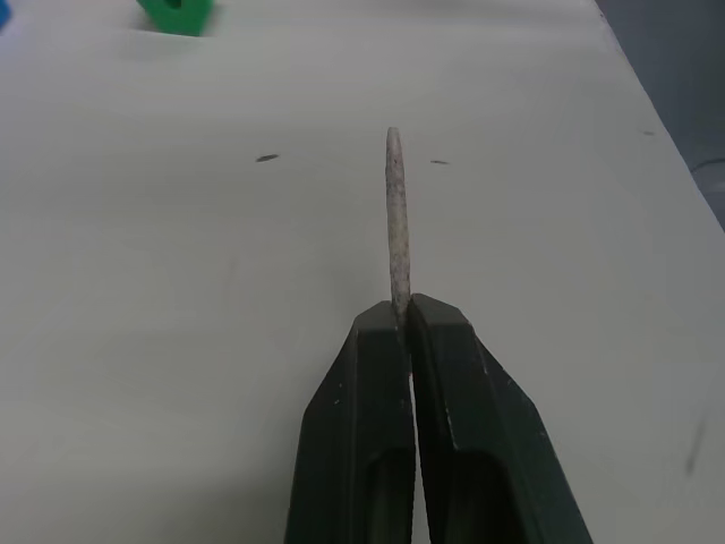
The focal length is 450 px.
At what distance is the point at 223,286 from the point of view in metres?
0.128

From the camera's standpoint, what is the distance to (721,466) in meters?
0.111

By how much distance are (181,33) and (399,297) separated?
171mm

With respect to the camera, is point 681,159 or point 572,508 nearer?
point 572,508

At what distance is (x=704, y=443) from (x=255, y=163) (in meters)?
0.156

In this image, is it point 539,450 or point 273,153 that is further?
point 273,153

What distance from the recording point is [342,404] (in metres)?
0.065

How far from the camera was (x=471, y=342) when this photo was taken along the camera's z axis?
73mm

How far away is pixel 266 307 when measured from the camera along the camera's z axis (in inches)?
4.88

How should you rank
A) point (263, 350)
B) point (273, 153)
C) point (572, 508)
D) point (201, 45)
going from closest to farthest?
point (572, 508)
point (263, 350)
point (273, 153)
point (201, 45)

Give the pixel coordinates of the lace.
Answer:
(394, 215)

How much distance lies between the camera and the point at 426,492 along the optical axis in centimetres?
6.9

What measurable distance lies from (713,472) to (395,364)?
9.9 centimetres

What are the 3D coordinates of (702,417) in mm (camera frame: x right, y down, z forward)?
(91, 39, 117)

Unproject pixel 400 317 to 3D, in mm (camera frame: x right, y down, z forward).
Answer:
(8, 10, 90)

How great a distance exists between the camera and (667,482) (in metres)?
0.108

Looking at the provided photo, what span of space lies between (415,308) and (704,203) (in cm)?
14.6

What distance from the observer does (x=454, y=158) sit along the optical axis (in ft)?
0.531
